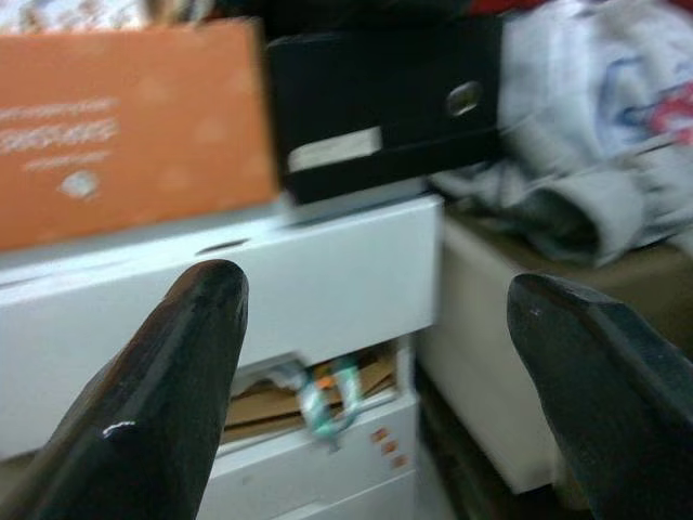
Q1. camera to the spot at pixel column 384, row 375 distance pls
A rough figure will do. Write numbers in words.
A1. Nineteen inches

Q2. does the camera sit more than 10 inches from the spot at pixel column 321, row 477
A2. Yes

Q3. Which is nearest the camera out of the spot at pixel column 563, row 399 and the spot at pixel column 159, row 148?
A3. The spot at pixel column 563, row 399

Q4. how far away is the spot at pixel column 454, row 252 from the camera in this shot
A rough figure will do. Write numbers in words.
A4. Seventeen inches

